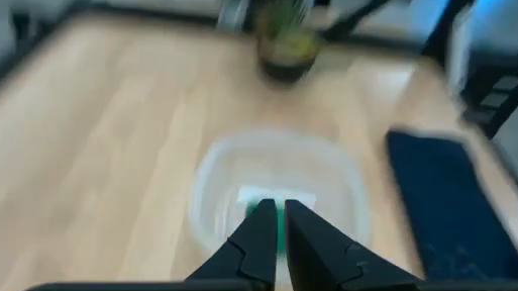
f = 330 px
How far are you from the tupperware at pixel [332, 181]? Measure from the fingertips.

approx 278 millimeters

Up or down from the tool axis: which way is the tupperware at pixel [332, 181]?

down

